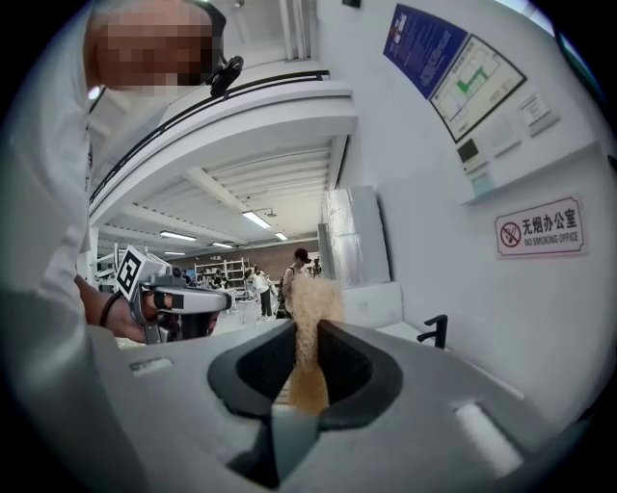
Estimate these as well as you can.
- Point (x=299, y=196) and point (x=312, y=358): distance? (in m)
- 3.232 m
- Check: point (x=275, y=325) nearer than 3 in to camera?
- Nope
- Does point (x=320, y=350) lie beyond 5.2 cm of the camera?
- Yep
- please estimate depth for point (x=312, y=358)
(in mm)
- 98 mm
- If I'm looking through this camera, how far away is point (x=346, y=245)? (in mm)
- 933 mm
